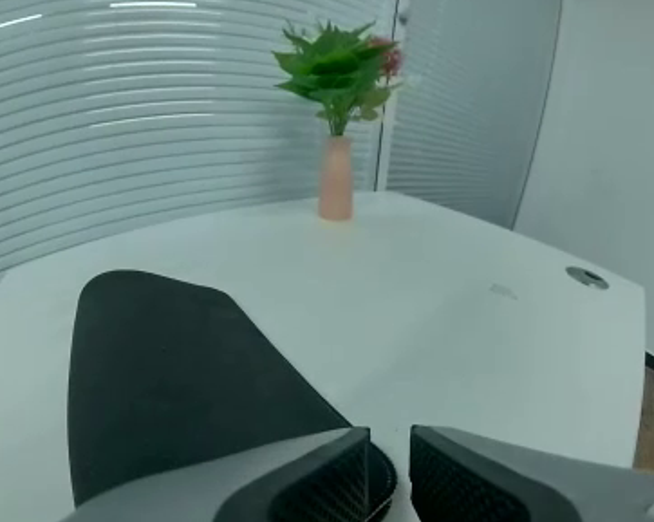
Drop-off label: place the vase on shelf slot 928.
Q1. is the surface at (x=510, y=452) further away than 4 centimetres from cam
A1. yes

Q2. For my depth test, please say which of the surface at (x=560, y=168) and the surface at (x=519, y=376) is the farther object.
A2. the surface at (x=560, y=168)

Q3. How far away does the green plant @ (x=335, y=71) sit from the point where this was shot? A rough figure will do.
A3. roughly 33 centimetres

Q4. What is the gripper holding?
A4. Nothing

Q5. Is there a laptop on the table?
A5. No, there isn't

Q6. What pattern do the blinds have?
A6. Horizontal stripes

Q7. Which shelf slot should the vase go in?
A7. The vase should go in shelf slot 928.

